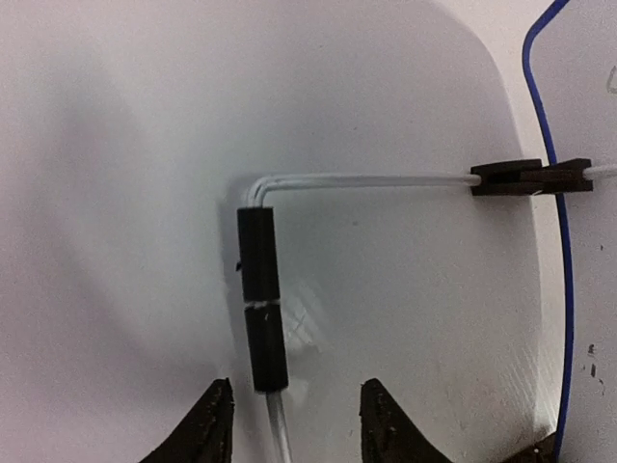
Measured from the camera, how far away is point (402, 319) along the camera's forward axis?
0.116m

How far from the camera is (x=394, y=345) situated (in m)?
0.114

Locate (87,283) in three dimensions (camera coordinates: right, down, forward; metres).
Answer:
(-0.069, 0.019, 0.090)

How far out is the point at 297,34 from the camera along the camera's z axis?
11.8 centimetres

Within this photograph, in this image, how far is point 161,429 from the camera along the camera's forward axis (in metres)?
0.089

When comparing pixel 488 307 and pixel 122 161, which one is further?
pixel 488 307

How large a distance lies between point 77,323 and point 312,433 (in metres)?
0.090

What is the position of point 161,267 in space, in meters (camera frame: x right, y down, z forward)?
(-0.044, 0.013, 0.097)

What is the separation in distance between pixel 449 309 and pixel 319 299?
57mm

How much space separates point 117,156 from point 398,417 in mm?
114

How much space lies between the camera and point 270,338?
0.093 m

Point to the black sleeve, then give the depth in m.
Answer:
[261,290], 0.094 m

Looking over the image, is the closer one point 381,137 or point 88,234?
point 88,234

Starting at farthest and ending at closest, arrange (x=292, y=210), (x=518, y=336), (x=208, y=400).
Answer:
(x=518, y=336)
(x=292, y=210)
(x=208, y=400)

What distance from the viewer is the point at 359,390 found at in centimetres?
10.9

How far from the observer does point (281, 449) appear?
99 mm

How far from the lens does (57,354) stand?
0.083m

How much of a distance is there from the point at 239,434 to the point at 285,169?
0.093 meters
